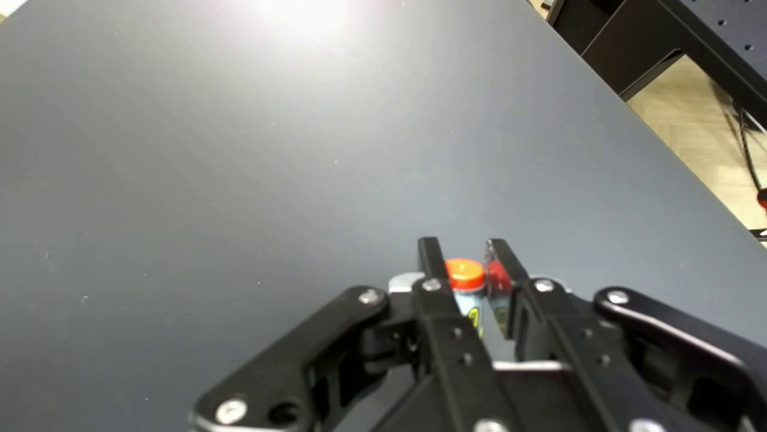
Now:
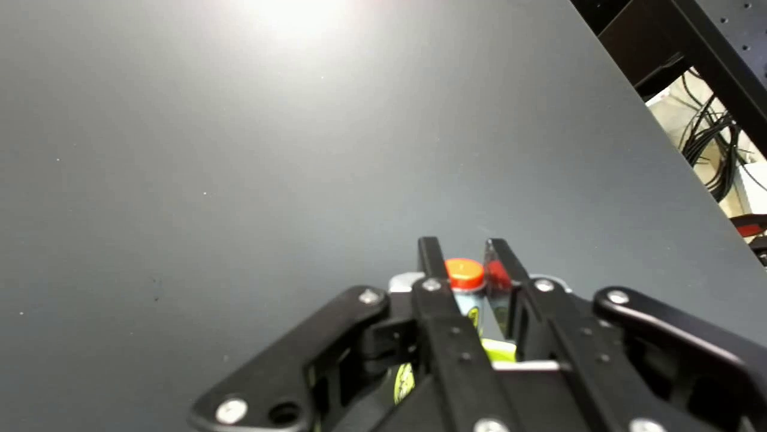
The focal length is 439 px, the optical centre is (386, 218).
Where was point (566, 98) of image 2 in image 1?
[564, 135]
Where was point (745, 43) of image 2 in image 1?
[748, 43]
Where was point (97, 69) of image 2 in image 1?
[156, 192]
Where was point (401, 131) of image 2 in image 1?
[413, 197]
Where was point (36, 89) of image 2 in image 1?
[116, 218]
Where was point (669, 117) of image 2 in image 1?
hidden
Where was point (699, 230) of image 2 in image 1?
[713, 243]
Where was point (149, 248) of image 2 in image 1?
[227, 335]
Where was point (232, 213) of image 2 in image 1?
[284, 295]
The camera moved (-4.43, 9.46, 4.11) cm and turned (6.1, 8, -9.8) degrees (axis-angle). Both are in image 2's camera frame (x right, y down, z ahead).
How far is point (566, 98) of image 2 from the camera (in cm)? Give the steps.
In image 1: (564, 135)
Lens distortion: small
Without the rotation = (564, 135) rotated by (-6.1, -8, 9.8) degrees = (502, 210)
Parallax in y = 210 - 98 = 112 px
Pixels from centre = 210 - 218 = -8 px
Depth = (focal length × move down - pixels from centre × move ahead) / parallax = (439 × 9.46 - (-8) × 4.11) / 112 = (4152.94 - (-32.88)) / 112 = 4185.82 / 112 = 37.4 cm
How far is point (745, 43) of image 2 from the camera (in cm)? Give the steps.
In image 1: (748, 43)
Lens distortion: small
Without the rotation = (748, 43) rotated by (-6.1, -8, 9.8) degrees = (664, 160)
Parallax in y = 160 - 43 = 117 px
Pixels from centre = 160 - 218 = -58 px
Depth = (focal length × move down - pixels from centre × move ahead) / parallax = (439 × 9.46 - (-58) × 4.11) / 117 = (4152.94 - (-238.38)) / 117 = 4391.32 / 117 = 37.5 cm
